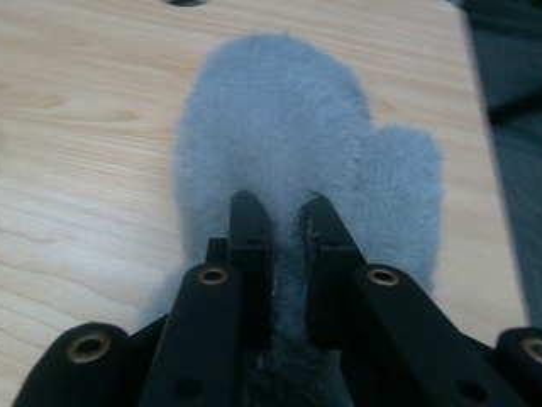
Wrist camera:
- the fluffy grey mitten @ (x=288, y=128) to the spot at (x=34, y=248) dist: 13.9 cm
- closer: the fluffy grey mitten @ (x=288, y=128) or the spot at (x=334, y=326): The spot at (x=334, y=326)
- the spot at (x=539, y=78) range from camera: 147.5 cm
